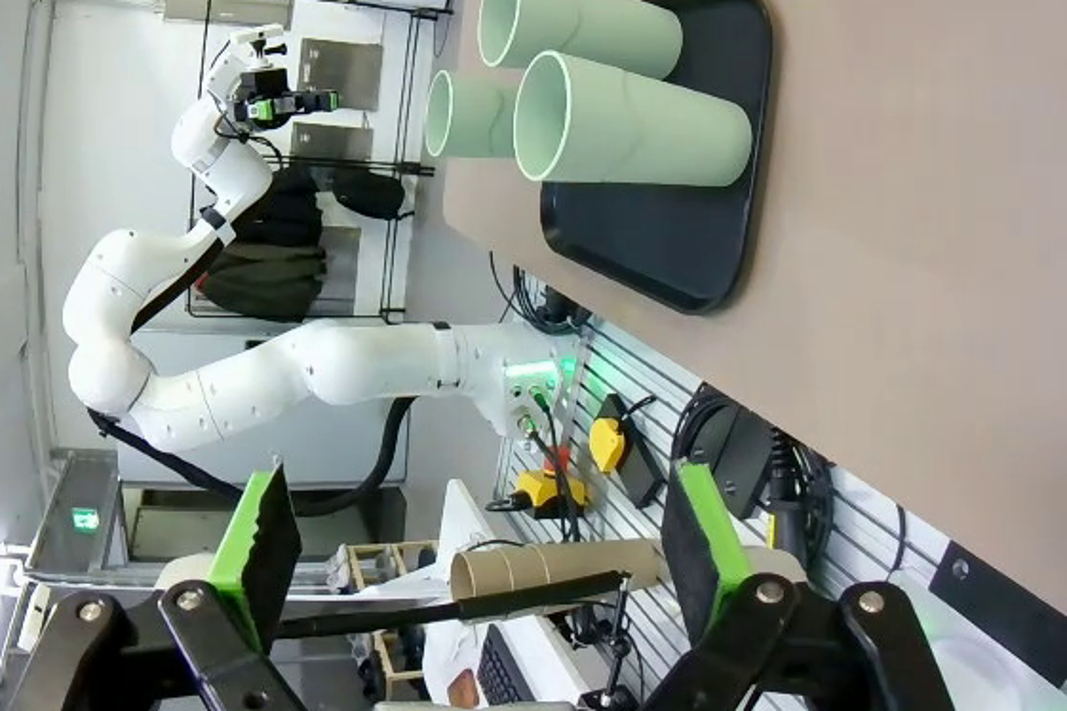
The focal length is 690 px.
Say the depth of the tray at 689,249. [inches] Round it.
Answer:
21 inches
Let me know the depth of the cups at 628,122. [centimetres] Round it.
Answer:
43 centimetres
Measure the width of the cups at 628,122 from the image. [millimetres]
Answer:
75 millimetres
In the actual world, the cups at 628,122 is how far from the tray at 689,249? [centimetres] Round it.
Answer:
16 centimetres
